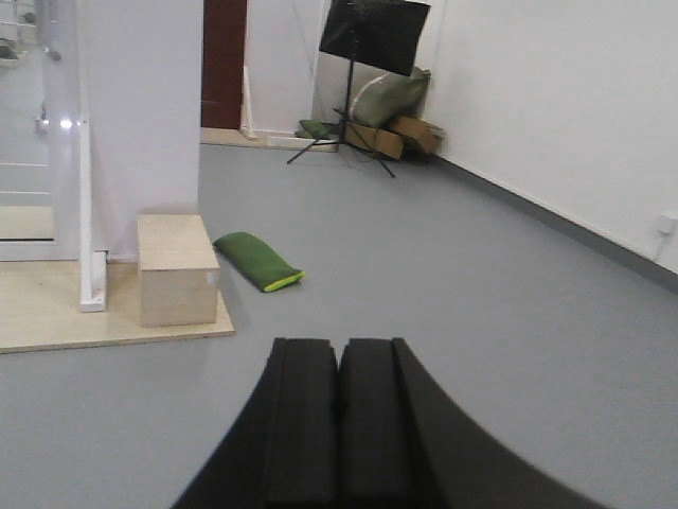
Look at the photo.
| closest to lens, the spot at [626, 390] or the spot at [512, 459] | the spot at [512, 459] |
| 3D dist the spot at [221, 292] to the spot at [185, 332] | 0.32 meters |
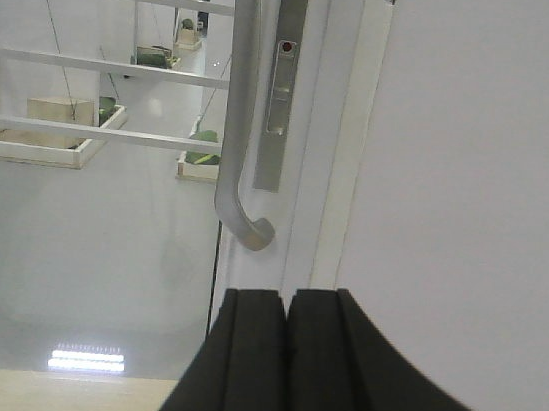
| closest to lens, the spot at [510, 362] or the spot at [361, 70] | the spot at [361, 70] |
| 3D dist the spot at [39, 396] to the spot at [361, 70] | 1.11 meters |
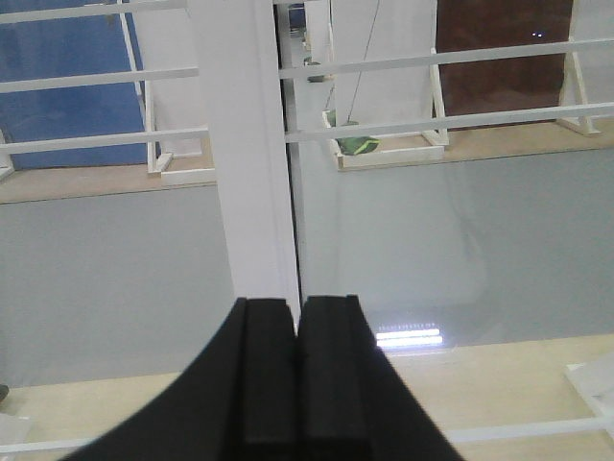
| 3D dist the spot at [208, 405] to the spot at [101, 86] | 0.54 meters |
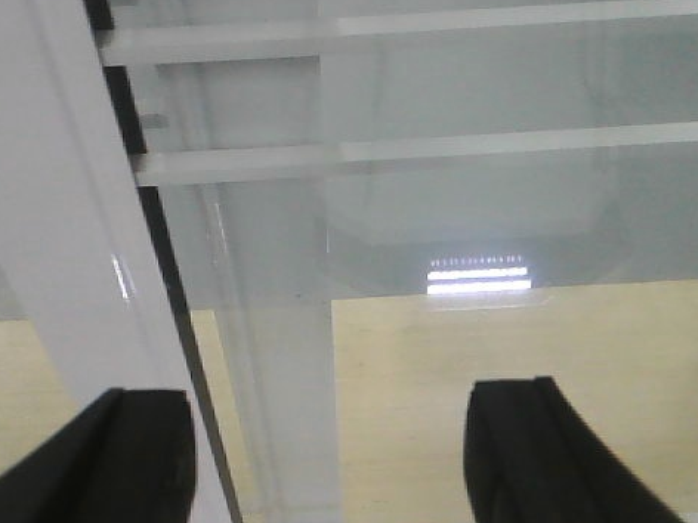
| 3D dist the spot at [114, 117] to the spot at [571, 166] | 0.22 meters |
